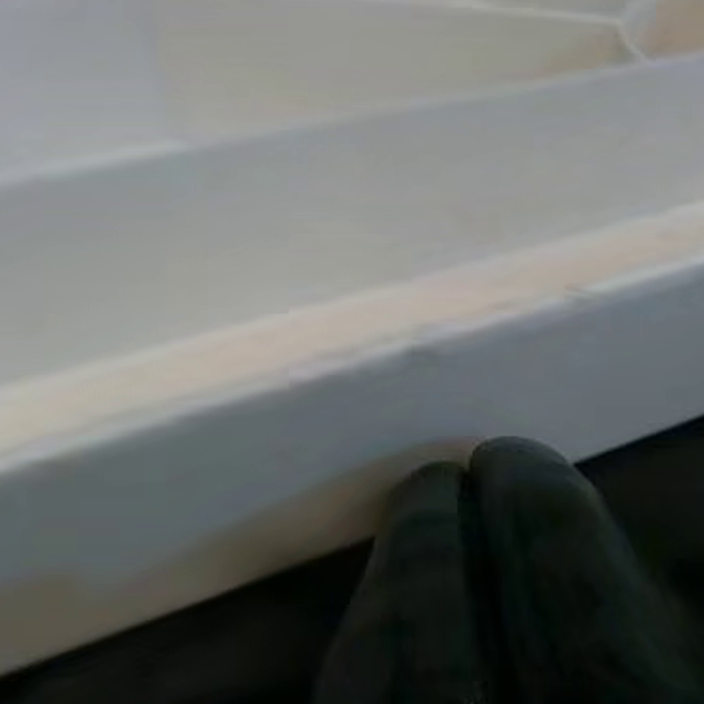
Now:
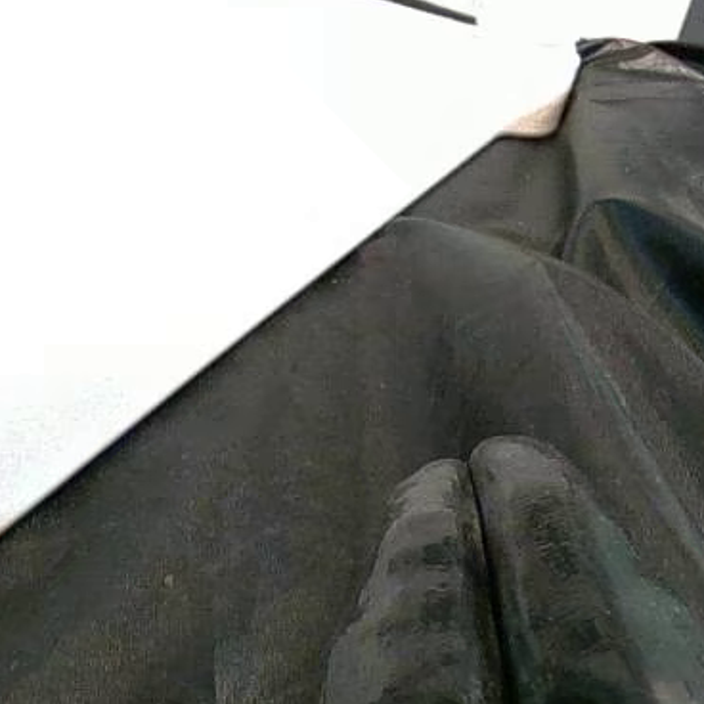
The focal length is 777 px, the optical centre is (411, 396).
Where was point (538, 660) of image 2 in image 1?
on the gripper
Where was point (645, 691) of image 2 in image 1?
on the gripper
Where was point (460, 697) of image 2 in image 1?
on the gripper
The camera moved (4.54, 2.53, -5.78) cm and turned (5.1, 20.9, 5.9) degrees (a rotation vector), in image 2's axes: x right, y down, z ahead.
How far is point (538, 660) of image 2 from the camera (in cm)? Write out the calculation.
In image 1: it moves with the camera, so can't triangulate
Depth by eye ≈ 5.7 cm
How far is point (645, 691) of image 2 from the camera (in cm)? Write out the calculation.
In image 1: it moves with the camera, so can't triangulate
Depth by eye ≈ 5.4 cm
